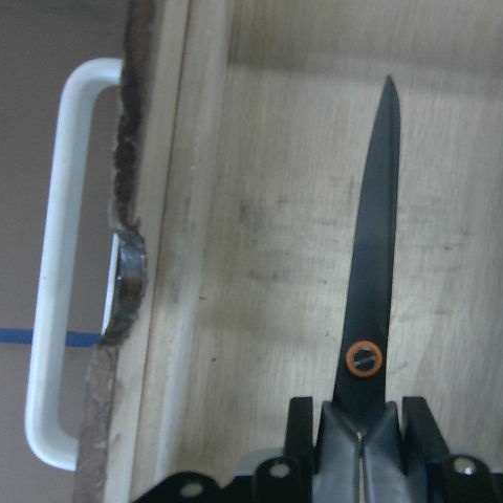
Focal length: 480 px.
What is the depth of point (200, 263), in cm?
23.0
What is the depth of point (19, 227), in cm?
32.7
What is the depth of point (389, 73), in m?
0.229
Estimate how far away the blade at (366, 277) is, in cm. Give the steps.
Real span ≈ 9.2 cm
Endpoints: (356, 427), (379, 105)
Span in the image = sqrt((379 - 356)^2 + (427 - 105)^2) = 323 px
Depth = focal length * real span / span in the image = 480 * 9.2 / 323 = 13.7 cm
